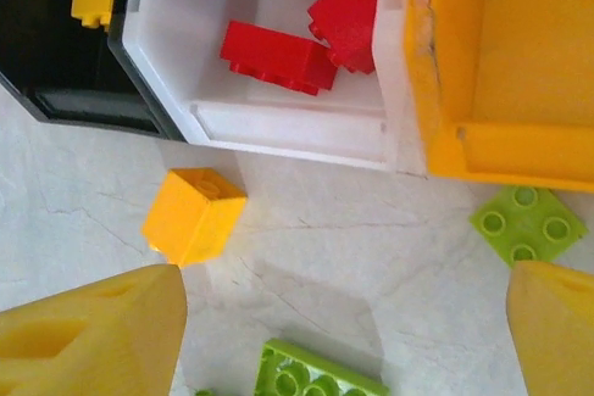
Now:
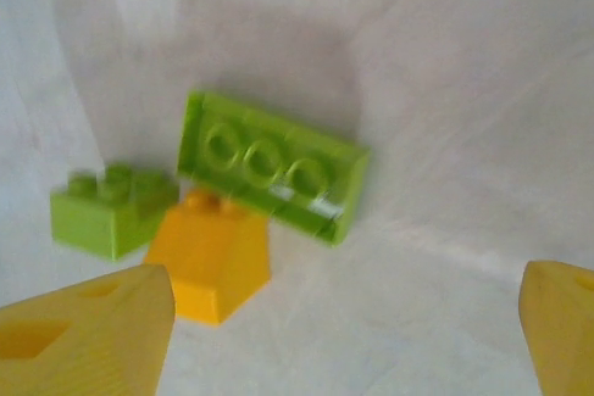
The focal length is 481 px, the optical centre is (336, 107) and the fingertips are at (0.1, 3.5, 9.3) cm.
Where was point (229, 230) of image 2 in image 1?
out of view
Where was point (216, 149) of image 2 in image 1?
[281, 384]
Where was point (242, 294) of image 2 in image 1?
out of view
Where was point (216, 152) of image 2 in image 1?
[281, 387]
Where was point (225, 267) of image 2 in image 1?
out of view
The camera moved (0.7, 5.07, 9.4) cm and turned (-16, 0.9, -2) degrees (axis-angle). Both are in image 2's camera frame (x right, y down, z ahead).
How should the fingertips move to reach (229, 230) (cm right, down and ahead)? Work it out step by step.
In image 1: out of view, so can't triangulate
Estimated depth ≈ 15.7 cm
Right of the camera = (x - centre x) × depth / focal length = (229 - 336) × 15.7 / 481 = -3.5 cm
Down from the camera = (y - centre y) × depth / focal length = (230 - 107) × 15.7 / 481 = 4.0 cm
From the fingertips = (right, down, depth) - fingertips = (-3.5, 4.0, 15.7) - (0.1, 3.5, 9.3) = (-3.6, 0.5, 6.4) cm
Would the fingertips close on that exact spot? no
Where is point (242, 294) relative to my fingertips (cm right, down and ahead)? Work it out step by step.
In image 1: out of view, so can't triangulate
Estimated depth ≈ 15.6 cm
Right of the camera = (x - centre x) × depth / focal length = (242 - 336) × 15.6 / 481 = -3.0 cm
Down from the camera = (y - centre y) × depth / focal length = (294 - 107) × 15.6 / 481 = 6.1 cm
From the fingertips = (right, down, depth) - fingertips = (-3.0, 6.1, 15.6) - (0.1, 3.5, 9.3) = (-3.1, 2.6, 6.3) cm
Would the fingertips close on that exact spot? no
